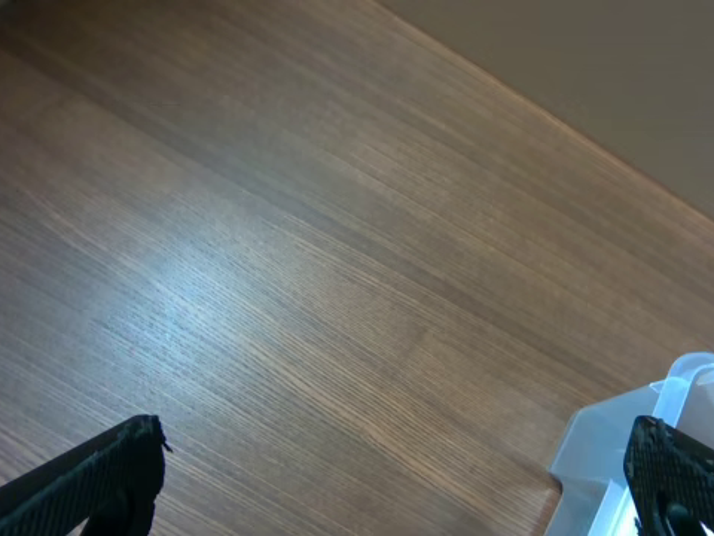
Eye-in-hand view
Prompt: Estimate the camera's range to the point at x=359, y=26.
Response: Approximately 50.3 cm

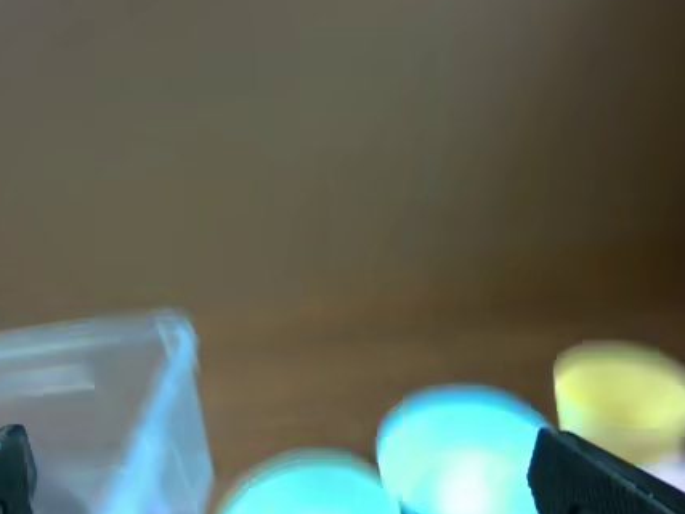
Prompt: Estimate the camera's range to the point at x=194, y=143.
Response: Approximately 58.9 cm

